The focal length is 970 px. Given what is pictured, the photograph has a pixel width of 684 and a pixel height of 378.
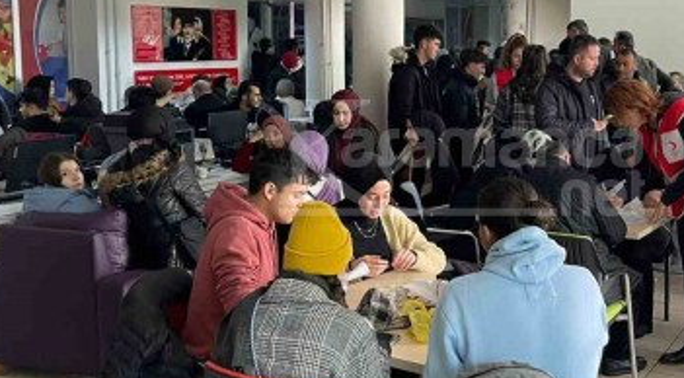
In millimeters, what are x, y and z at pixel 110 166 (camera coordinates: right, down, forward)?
(-1187, -118, 5175)

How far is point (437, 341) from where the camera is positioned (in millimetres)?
2486

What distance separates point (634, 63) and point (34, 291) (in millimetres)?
4142

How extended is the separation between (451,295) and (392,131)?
517cm

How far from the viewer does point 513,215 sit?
9.35ft

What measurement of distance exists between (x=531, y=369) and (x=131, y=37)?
13962mm

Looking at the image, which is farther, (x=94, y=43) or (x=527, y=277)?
(x=94, y=43)

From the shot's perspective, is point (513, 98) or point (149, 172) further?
point (513, 98)

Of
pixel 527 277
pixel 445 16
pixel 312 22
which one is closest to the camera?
pixel 527 277

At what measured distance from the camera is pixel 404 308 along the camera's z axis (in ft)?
10.5

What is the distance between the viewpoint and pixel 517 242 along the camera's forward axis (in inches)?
98.3

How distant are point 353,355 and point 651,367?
2789 millimetres

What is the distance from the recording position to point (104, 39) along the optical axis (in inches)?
585

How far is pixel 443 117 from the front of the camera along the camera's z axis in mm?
7721

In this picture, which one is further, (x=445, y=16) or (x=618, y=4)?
(x=445, y=16)

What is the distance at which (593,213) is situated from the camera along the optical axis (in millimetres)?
4251

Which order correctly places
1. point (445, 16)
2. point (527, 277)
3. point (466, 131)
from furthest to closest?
point (445, 16), point (466, 131), point (527, 277)

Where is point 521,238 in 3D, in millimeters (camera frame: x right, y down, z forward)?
(467, 130, 2500)

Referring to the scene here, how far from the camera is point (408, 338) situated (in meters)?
3.06

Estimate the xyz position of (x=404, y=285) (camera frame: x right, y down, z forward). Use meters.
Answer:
(0.23, 0.35, 3.48)

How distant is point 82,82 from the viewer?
856cm

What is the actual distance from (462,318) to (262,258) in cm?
106

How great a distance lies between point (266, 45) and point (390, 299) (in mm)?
12675
